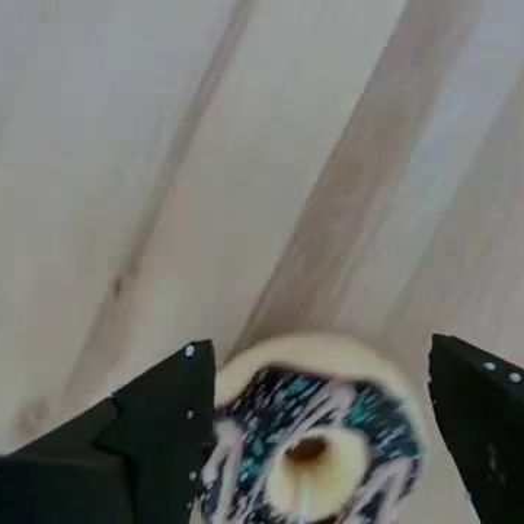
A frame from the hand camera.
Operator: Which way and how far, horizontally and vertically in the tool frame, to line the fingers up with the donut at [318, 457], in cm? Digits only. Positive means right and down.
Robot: [0.4, 5.8]
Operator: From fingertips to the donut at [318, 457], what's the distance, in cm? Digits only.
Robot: 6.5
